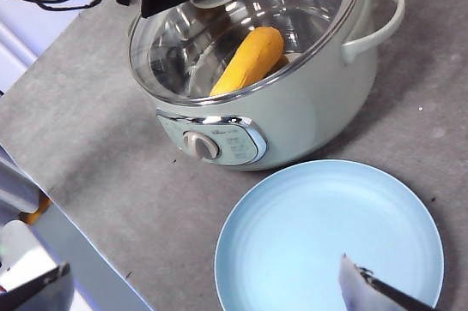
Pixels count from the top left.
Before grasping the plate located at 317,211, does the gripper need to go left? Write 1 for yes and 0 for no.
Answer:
0
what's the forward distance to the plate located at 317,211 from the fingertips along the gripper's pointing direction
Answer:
around 24.2 centimetres
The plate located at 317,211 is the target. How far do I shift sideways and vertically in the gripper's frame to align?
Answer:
right 10.8 centimetres and down 7.9 centimetres
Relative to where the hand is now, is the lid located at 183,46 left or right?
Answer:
left
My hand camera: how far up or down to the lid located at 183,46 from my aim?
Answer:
up 7.5 centimetres
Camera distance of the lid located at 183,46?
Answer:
around 46.8 centimetres
